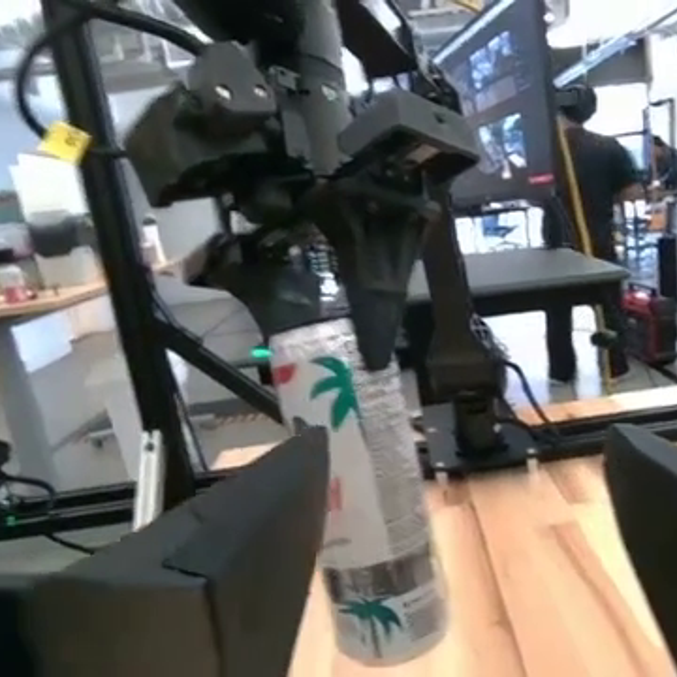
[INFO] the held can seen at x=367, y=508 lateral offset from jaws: Left by 0.032 m
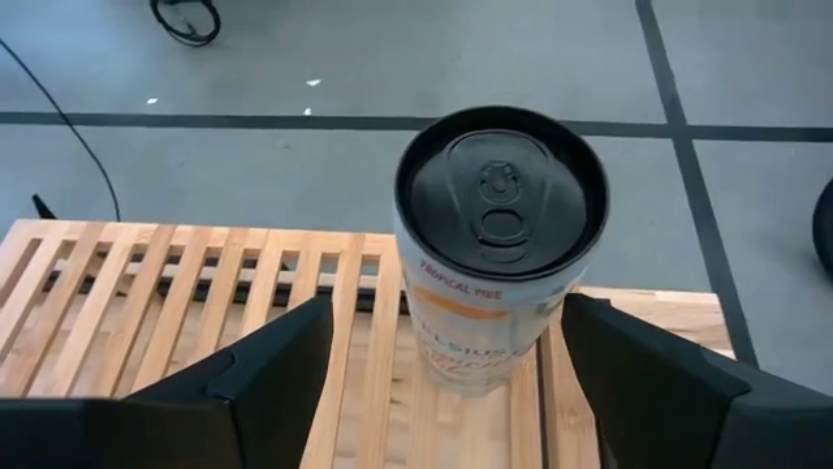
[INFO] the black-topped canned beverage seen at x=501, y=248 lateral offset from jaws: Right by 0.010 m
